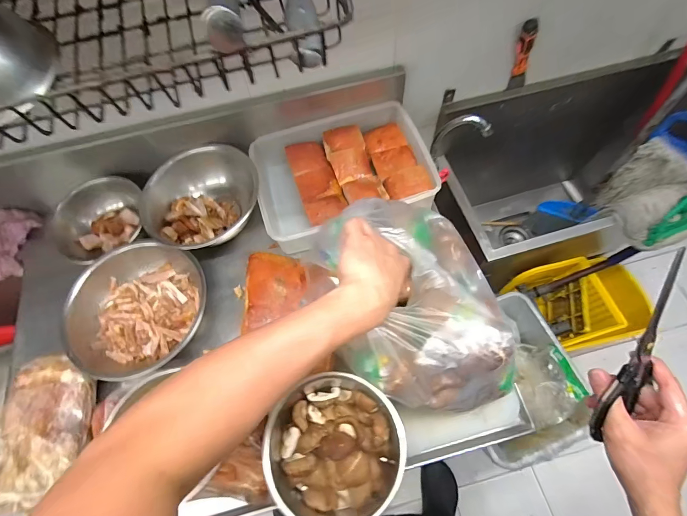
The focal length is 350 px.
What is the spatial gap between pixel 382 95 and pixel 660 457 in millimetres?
733

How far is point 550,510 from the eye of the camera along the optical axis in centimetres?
117.3

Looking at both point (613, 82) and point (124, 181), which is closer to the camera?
point (124, 181)

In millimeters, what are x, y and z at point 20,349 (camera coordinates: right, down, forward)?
(-618, 176, 669)

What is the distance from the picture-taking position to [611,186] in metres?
1.104

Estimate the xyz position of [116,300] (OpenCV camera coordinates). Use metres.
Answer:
(-0.430, 0.080, 0.661)

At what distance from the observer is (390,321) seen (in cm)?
44.8

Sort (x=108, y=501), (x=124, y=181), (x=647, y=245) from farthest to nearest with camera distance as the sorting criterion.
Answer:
(x=647, y=245) > (x=124, y=181) > (x=108, y=501)

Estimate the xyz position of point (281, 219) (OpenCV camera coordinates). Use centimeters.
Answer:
(-13.3, -8.2, 74.9)

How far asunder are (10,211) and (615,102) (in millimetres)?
1641

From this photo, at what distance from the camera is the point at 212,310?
0.709 meters

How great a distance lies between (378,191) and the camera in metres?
0.713

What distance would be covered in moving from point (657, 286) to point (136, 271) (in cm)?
190.0

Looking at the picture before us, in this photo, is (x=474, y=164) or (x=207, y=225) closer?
(x=207, y=225)

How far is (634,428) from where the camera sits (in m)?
0.378

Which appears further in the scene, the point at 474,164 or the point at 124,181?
the point at 474,164

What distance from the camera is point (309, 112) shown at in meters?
0.779

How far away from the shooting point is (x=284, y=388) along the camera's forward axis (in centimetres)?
30.2

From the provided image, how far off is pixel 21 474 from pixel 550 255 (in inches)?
55.82

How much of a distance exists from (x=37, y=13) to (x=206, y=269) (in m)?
0.441

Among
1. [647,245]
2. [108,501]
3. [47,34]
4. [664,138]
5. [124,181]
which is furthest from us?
[664,138]

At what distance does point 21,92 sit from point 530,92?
0.989 metres

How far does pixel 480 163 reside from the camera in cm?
100.0
